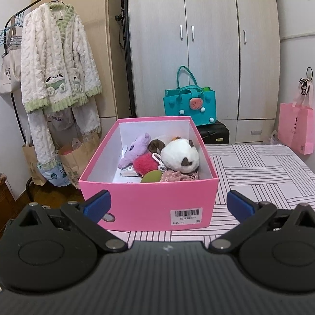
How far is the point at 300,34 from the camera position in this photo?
2.143 feet

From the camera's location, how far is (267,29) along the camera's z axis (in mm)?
834

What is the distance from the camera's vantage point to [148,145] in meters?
0.430

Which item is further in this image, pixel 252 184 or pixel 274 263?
pixel 252 184

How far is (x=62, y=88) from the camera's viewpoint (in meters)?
0.818

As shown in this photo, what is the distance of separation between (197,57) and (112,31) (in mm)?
649

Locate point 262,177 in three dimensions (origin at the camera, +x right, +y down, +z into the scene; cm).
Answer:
(26.3, 5.4, 39.7)

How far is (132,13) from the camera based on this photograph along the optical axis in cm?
84.6

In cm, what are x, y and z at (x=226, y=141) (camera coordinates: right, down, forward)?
(41.8, -9.4, 103.4)

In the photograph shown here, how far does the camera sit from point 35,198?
1.304m

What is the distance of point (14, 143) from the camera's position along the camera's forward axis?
1.104m

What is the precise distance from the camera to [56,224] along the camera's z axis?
0.082m

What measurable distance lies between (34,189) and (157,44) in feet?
5.027

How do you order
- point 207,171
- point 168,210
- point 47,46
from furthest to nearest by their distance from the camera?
point 47,46 > point 207,171 > point 168,210

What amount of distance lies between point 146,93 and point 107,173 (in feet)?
2.759

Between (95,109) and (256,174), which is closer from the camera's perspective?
(256,174)

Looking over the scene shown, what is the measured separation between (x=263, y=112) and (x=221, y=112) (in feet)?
1.138
